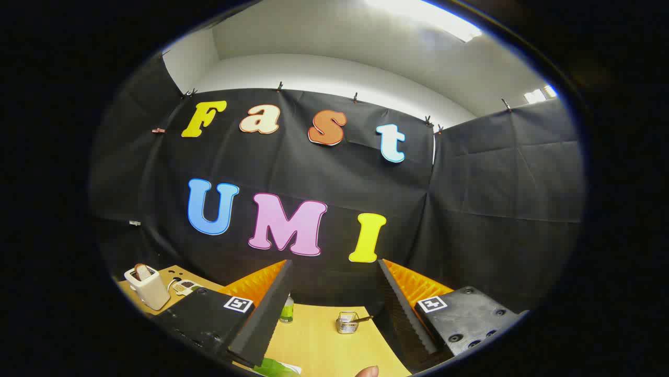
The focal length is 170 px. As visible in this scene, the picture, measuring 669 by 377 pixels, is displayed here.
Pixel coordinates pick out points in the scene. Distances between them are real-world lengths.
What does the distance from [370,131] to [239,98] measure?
0.769 m

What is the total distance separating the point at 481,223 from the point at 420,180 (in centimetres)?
39.7

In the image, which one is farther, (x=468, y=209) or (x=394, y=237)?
(x=394, y=237)

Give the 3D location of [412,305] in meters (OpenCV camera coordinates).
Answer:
(0.040, 0.069, 0.069)

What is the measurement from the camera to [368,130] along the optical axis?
78.8 cm

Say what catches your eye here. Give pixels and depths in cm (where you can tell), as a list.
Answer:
- white toaster [148, 287]
- green bottle [287, 310]: 46.7 cm
- small wire basket [344, 323]

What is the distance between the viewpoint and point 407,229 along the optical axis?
77.9 centimetres

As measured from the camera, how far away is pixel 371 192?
30.01 inches

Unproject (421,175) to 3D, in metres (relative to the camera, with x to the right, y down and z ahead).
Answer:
(0.423, -0.115, 0.803)

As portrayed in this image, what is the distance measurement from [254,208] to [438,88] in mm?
2045

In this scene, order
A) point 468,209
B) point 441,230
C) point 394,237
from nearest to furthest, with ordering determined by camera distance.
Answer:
point 468,209 → point 441,230 → point 394,237

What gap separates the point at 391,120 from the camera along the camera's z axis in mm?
824

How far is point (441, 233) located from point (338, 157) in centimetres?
62.3

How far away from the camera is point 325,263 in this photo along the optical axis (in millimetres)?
723

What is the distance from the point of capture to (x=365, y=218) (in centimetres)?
75.2

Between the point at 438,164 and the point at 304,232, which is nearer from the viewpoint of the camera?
the point at 304,232

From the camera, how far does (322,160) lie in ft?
2.430

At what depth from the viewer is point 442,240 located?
2.145 feet
